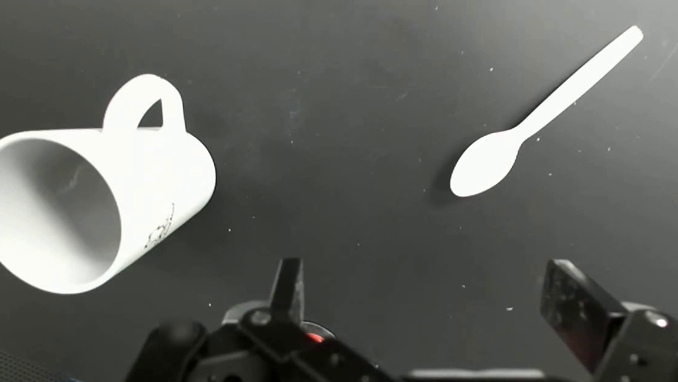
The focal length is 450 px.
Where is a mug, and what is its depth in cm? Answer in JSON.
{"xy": [87, 191], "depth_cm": 29.8}
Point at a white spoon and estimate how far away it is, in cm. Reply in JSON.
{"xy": [487, 160], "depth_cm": 30.8}
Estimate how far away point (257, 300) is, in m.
0.366
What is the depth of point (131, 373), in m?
0.095
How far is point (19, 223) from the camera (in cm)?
24.6
